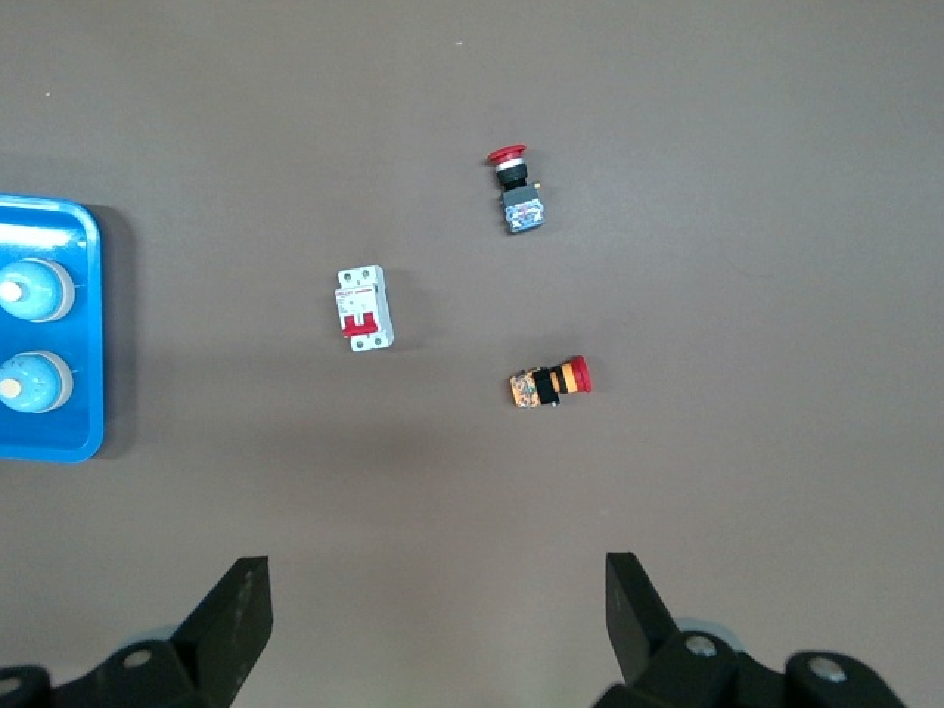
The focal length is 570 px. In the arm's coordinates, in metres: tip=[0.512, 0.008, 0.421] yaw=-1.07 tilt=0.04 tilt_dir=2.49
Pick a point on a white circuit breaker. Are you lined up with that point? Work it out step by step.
White circuit breaker: pixel (362, 294)
Going straight down, the gripper lands at: (477, 358)
Error right in the picture ≈ -0.102 m
Error up in the picture ≈ 0.068 m
Picture right, in the arm's axes = (cos(yaw), sin(yaw)) = (cos(-1.07), sin(-1.07)) = (0.480, -0.877)
Picture up, in the arm's axes = (-sin(yaw), cos(yaw)) = (0.877, 0.480)
Move = error right × picture right + error up × picture up = -0.102 × (0.480, -0.877) + 0.068 × (0.877, 0.480) = (0.011, 0.122) m
Target = tip + move = (0.512, 0.008) + (0.011, 0.122) = (0.523, 0.130) m
Distance to move = √(0.011² + 0.122²) = 0.122 m
Lined up (within 0.02 m)? 0.122 ≥ 0.02, so no
